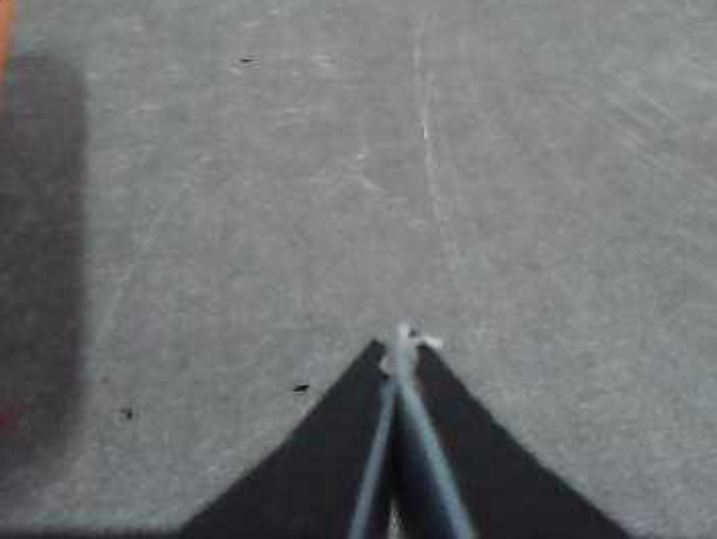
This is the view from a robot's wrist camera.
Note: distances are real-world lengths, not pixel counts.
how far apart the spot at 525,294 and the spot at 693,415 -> 7.5 centimetres
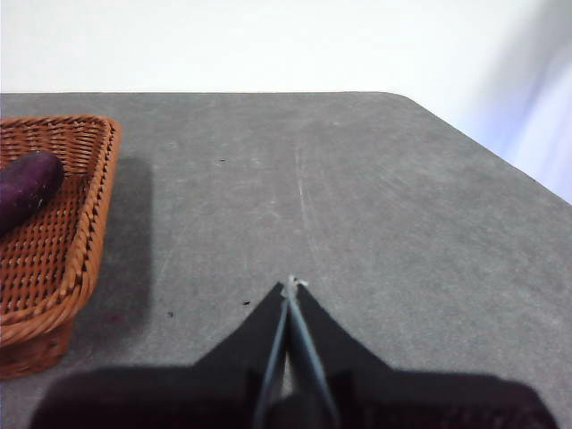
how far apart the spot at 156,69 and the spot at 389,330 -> 58.7 centimetres
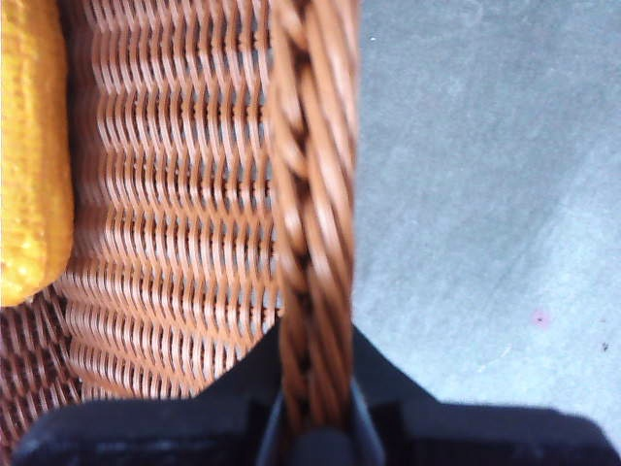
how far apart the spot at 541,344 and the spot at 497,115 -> 13.8 centimetres
